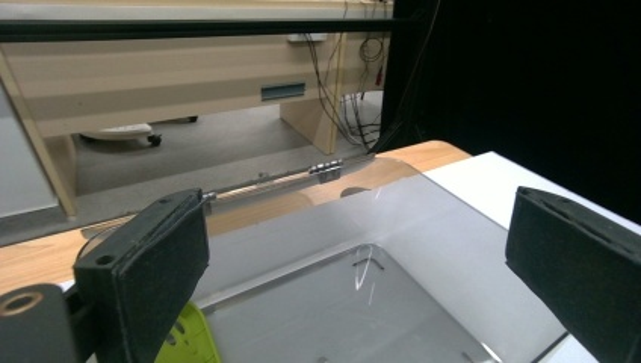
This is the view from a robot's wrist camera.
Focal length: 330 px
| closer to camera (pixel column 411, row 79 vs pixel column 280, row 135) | pixel column 411, row 79 |
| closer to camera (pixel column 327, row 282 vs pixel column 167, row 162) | pixel column 327, row 282 |
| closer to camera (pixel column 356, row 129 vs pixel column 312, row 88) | pixel column 312, row 88 |
